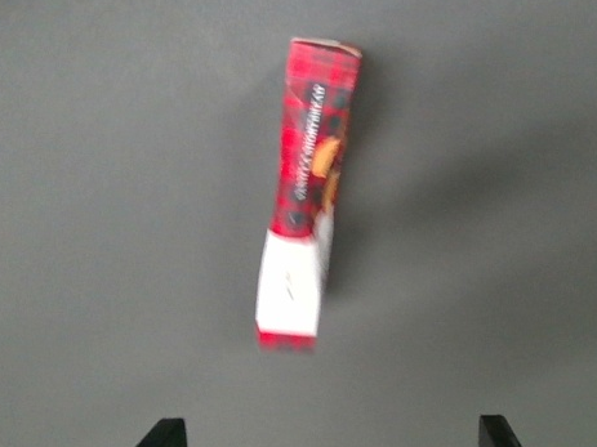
sideways move needed to align with the red cookie box at pixel (308, 233) (cm)? Format: JSON Positive means right. Answer: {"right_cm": -2.9}
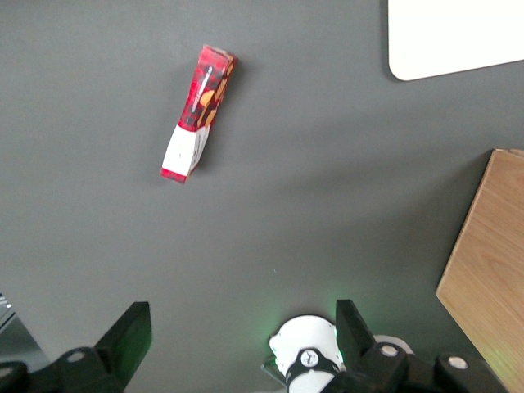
sideways move needed to align with the red cookie box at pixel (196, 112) (cm)? Format: JSON Positive means right. Answer: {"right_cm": -9.3}
